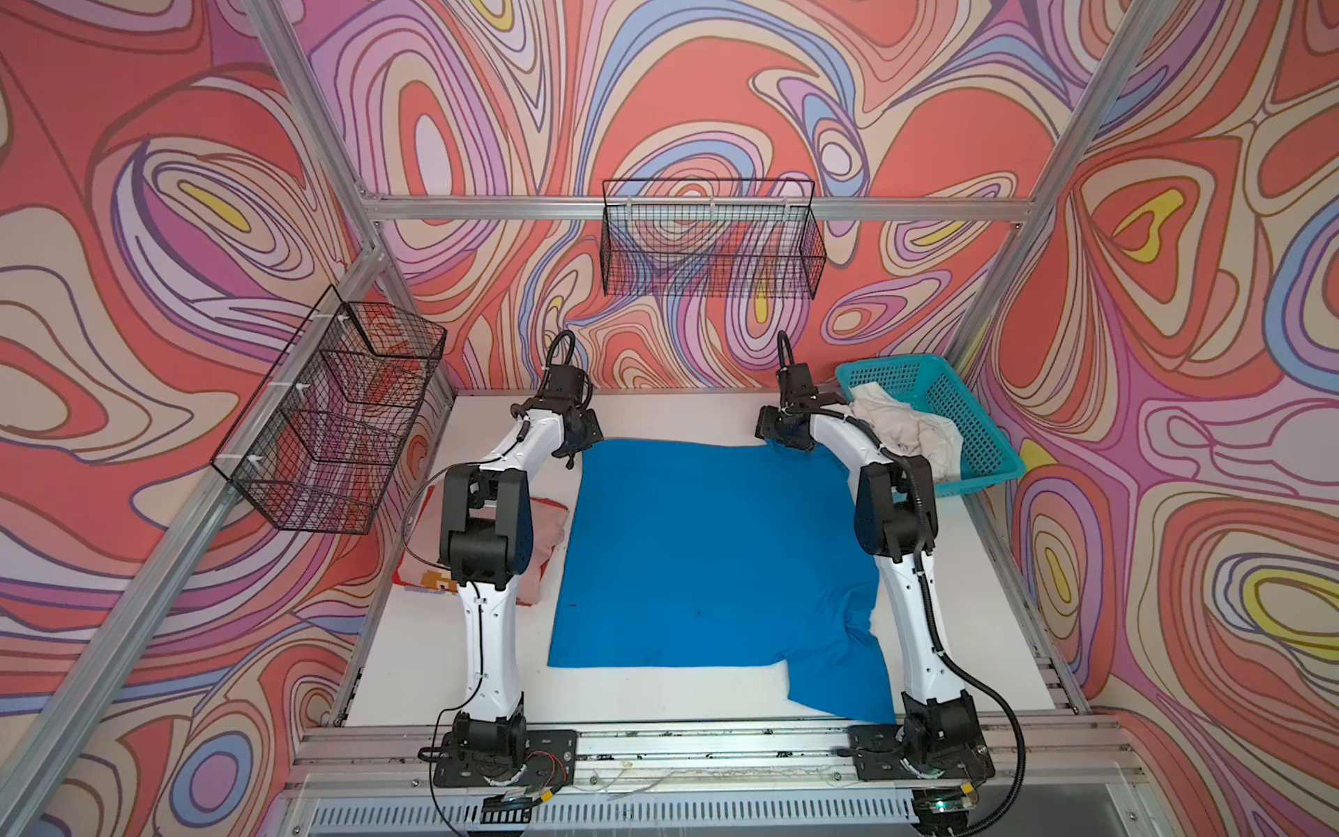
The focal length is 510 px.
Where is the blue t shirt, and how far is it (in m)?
(758, 554), 0.963 m
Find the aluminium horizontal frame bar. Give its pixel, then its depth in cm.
(601, 208), 89.3 cm
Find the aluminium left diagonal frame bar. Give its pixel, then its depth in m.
(187, 561), 0.564 m
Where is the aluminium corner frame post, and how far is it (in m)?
(403, 283), 1.030 m
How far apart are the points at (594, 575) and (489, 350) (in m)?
0.594
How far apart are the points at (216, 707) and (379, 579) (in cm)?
36.4
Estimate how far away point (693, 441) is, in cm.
114.7
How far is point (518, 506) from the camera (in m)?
0.585
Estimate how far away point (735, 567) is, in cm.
96.5
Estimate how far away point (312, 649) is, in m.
0.801
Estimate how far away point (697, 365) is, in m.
1.240
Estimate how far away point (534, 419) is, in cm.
73.9
